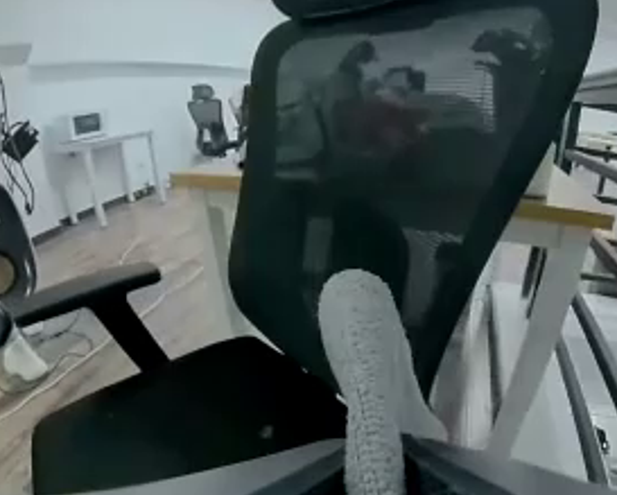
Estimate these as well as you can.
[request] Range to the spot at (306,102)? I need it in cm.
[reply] 45 centimeters
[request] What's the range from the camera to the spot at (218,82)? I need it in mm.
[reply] 4594 millimeters
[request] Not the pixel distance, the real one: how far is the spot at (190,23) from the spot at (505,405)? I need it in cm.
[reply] 483 centimeters
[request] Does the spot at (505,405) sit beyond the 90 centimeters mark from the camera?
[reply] no
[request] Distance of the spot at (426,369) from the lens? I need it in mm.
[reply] 296 millimeters
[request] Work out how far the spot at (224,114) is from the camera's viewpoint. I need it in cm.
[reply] 447 centimeters
